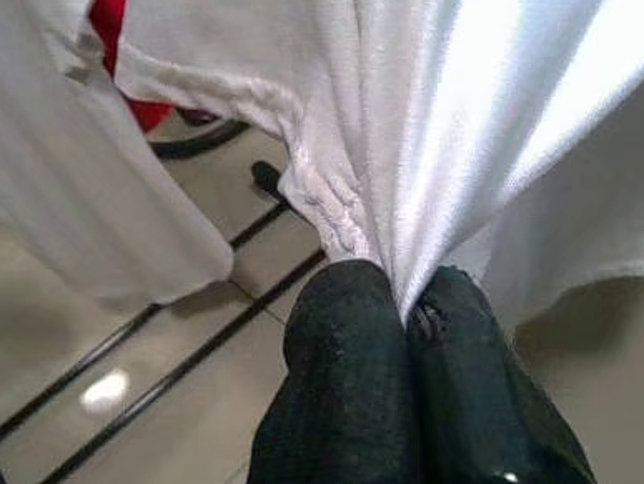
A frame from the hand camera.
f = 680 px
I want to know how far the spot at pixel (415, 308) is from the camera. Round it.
Around 8 cm.
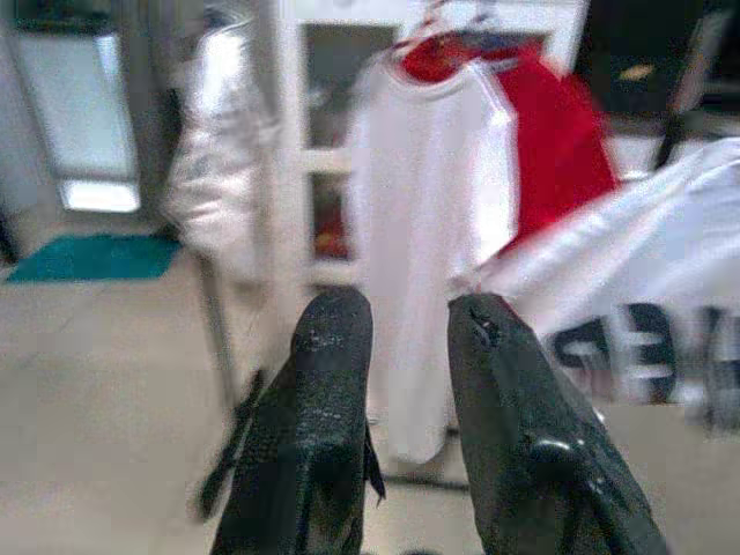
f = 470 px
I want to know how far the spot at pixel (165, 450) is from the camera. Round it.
Around 90 cm.
